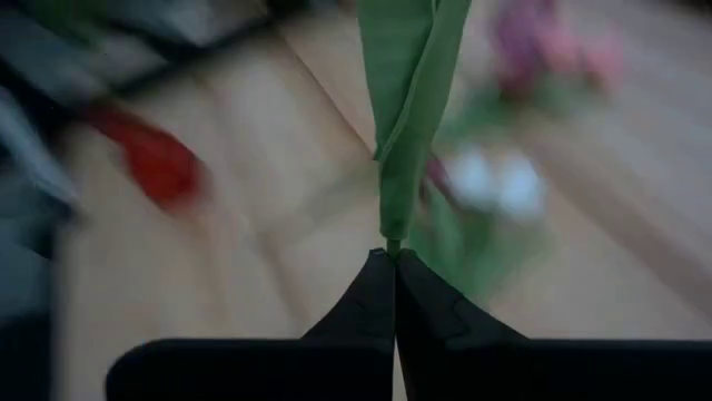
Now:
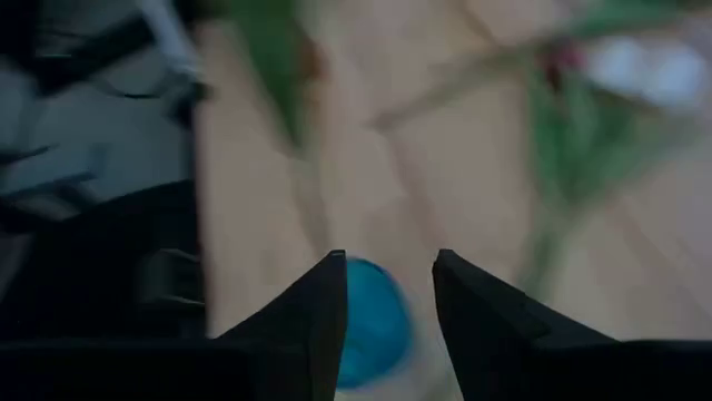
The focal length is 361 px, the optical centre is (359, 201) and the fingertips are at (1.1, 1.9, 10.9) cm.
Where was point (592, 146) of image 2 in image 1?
[460, 256]
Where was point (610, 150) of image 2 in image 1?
[477, 260]
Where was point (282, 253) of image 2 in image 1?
out of view
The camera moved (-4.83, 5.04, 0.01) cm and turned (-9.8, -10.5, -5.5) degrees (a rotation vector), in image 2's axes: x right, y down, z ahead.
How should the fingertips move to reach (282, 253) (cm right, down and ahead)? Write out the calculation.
Match in image 1: out of view, so can't triangulate
Depth ≈ 31.3 cm
Right of the camera = (x - centre x) * depth / focal length = (282 - 359) * 31.3 / 361 = -6.7 cm
Down from the camera = (y - centre y) * depth / focal length = (253 - 201) * 31.3 / 361 = 4.5 cm
From the fingertips = (right, down, depth) - fingertips = (-6.7, 4.5, 31.3) - (1.1, 1.9, 10.9) = (-7.8, 2.6, 20.4) cm
Would the fingertips close on that exact spot? no
